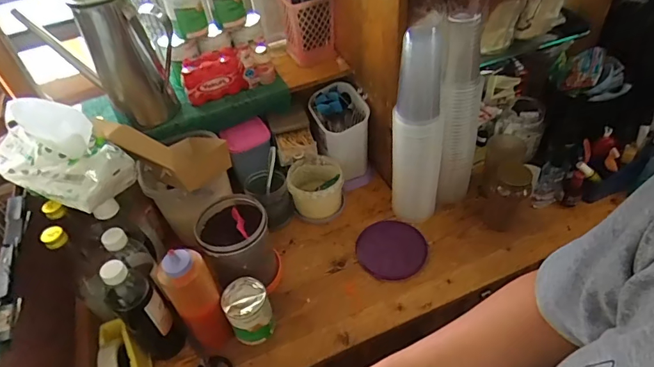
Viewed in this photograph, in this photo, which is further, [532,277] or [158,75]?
[158,75]

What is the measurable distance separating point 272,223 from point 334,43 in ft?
1.375

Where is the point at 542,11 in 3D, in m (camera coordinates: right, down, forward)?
(0.408, -0.325, 0.819)

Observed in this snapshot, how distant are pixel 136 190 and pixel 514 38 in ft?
2.590

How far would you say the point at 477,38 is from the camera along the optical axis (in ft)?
2.390

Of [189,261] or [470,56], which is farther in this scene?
[470,56]

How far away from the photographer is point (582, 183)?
856 millimetres

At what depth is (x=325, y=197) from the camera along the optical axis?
34.96 inches

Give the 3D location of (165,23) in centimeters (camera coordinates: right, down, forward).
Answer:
(-29.7, -29.4, 79.7)

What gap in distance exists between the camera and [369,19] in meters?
0.806

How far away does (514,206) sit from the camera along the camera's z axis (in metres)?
0.909

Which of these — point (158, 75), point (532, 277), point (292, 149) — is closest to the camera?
point (532, 277)

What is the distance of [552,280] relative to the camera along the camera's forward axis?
1.317ft

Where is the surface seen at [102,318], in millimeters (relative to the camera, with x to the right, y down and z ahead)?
(-371, 222, 715)

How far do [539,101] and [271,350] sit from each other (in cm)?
73.3

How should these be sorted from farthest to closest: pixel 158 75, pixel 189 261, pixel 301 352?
pixel 158 75 → pixel 301 352 → pixel 189 261

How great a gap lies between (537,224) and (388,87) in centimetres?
41.3

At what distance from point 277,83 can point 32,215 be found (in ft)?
1.682

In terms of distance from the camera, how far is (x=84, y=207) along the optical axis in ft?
2.056

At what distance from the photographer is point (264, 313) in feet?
2.348

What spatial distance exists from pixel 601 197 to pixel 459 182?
288 millimetres

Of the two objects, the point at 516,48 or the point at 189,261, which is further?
the point at 516,48

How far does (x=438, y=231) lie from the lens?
890 millimetres
